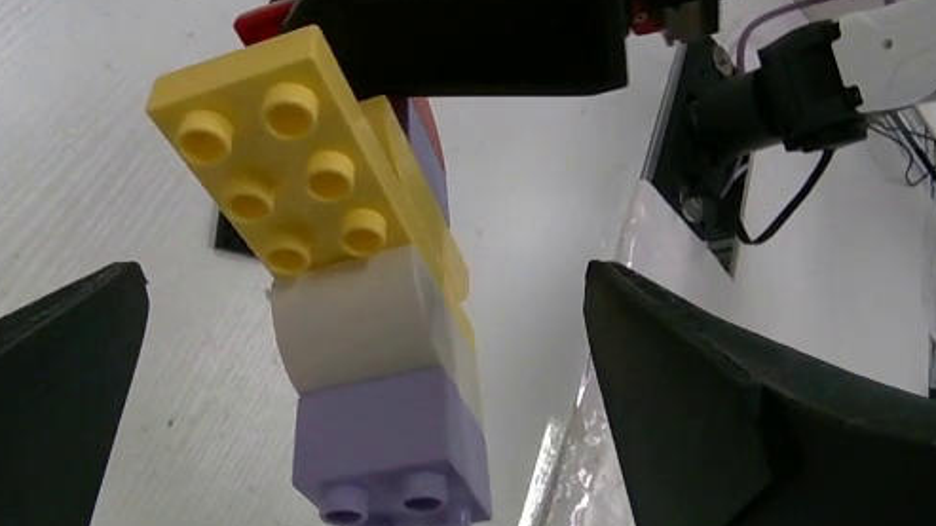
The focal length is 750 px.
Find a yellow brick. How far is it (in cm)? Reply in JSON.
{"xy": [266, 124], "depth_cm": 12.1}
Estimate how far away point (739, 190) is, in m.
0.630
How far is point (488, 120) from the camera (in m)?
0.463
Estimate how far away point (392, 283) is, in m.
0.144
